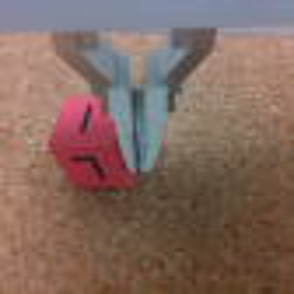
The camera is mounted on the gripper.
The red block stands 4 cm high.
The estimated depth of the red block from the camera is 17 cm.
